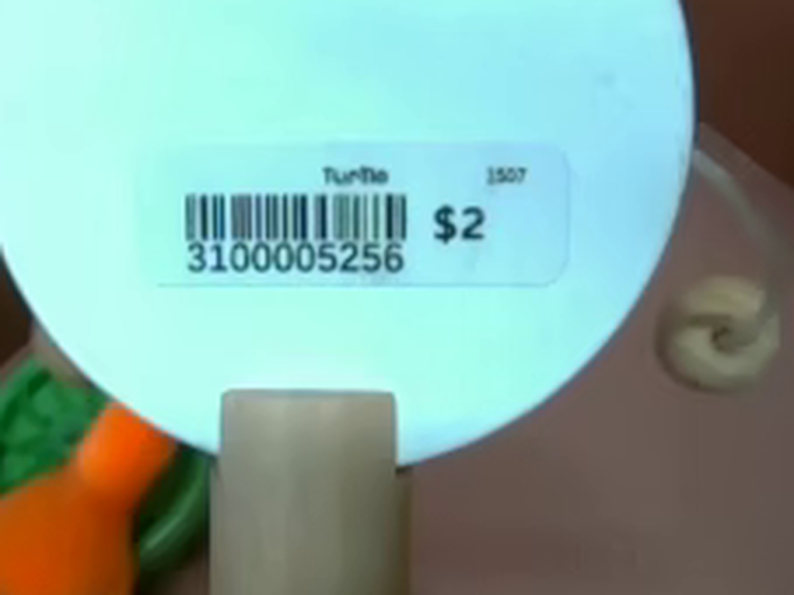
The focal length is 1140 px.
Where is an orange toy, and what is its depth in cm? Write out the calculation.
Position in the image: (47, 554)
Edge pixels: (43, 479), (131, 583)
Span in the image = √((131 − 43)² + (583 − 479)²) = 136 px
Real span ≈ 2.6 cm
Distance from the camera = focal length × real span / span in the image = 1140 × 2.6 / 136 = 21.8 cm
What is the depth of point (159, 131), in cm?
8.2
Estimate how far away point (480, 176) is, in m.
0.083
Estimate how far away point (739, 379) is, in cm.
25.0
